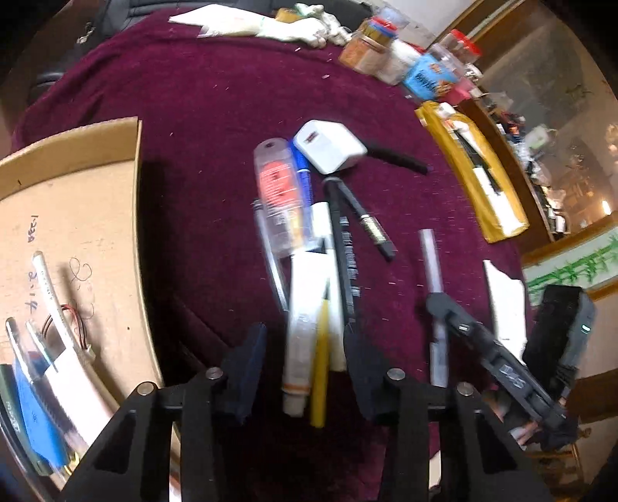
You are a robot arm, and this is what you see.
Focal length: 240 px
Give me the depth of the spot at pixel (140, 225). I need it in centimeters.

around 13.0 cm

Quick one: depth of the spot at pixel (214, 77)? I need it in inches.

around 7.9 in

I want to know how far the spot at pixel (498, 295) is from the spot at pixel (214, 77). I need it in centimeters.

around 50.9 cm

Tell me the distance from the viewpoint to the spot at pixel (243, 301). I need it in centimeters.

around 14.6 cm

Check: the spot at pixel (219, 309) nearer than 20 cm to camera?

yes

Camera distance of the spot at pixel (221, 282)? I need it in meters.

around 0.144 m

